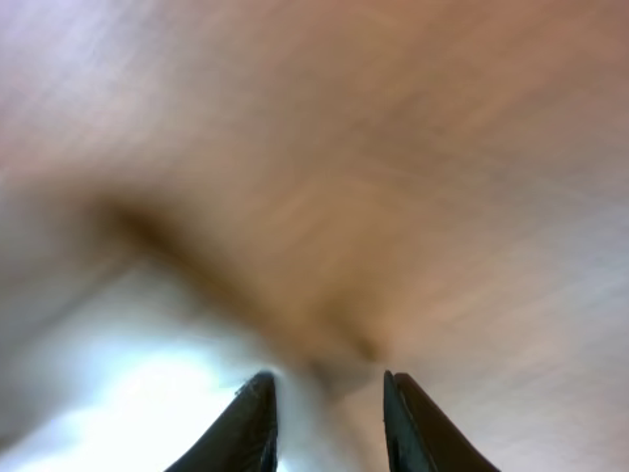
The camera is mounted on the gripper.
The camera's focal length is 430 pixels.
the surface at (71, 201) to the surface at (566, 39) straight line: 5 in
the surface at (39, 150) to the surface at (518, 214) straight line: 4 in
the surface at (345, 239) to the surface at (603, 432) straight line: 3 in
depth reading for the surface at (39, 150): 4 in
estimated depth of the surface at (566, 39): 3 in
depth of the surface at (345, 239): 4 in
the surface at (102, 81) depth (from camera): 4 in
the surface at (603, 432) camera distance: 4 in
